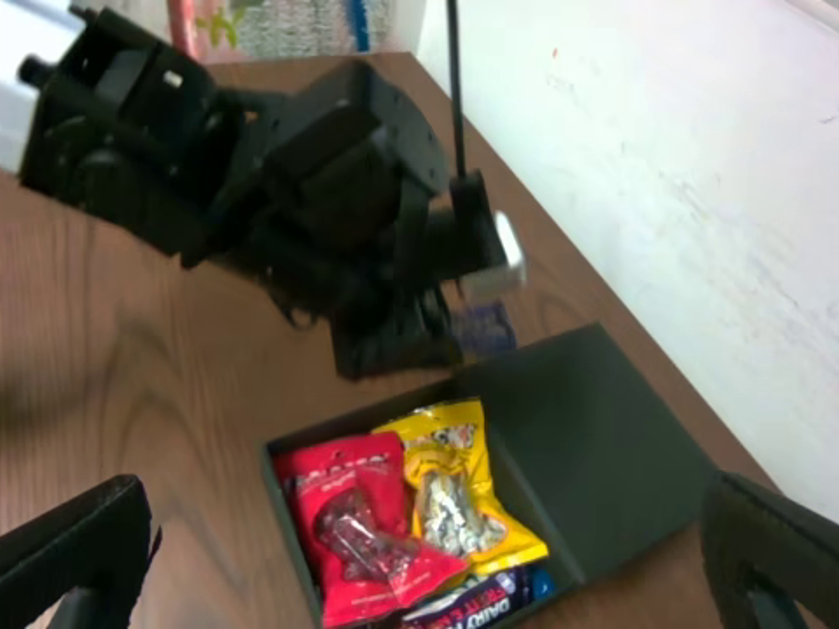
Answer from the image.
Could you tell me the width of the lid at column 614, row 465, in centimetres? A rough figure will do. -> 20 cm
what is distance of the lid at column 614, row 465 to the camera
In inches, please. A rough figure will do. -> 19 in
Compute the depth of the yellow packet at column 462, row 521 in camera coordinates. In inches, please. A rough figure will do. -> 18 in
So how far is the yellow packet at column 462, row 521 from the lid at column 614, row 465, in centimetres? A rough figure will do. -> 14 cm
